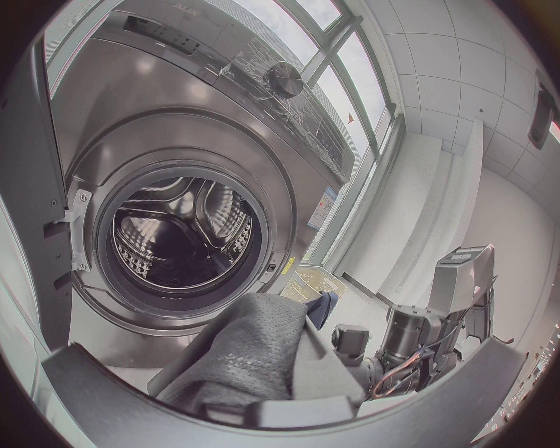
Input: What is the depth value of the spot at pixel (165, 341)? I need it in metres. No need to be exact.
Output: 0.25 m
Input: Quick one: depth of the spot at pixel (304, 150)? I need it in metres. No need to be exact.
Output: 0.27 m
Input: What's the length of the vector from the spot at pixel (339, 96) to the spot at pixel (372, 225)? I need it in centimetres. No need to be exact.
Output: 183 cm
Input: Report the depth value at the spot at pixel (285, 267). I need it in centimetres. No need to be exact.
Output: 39 cm
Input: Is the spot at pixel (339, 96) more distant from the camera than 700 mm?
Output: yes
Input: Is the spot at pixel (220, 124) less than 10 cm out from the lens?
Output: no
